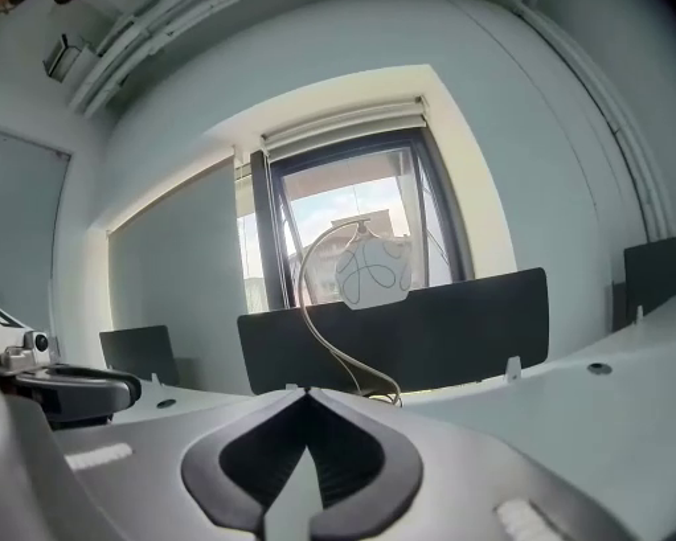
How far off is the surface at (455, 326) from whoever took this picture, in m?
about 0.39 metres
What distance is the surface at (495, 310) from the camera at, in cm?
about 38 centimetres
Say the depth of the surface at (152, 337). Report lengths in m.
about 0.55 metres
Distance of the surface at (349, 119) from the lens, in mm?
about 725 millimetres
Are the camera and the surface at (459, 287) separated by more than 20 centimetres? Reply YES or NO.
YES
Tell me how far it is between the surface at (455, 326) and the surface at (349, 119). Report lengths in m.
about 0.82 metres
